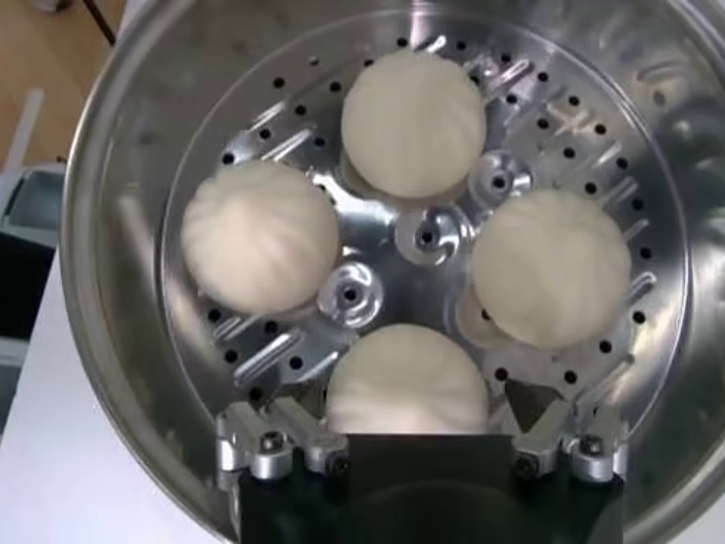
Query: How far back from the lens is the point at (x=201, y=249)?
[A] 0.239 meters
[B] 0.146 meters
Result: [A] 0.239 meters
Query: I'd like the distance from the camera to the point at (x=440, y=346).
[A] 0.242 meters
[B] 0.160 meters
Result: [A] 0.242 meters
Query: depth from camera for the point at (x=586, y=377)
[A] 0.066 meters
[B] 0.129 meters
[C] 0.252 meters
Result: [C] 0.252 meters
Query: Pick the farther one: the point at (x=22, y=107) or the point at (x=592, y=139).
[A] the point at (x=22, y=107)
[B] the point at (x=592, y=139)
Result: [A] the point at (x=22, y=107)
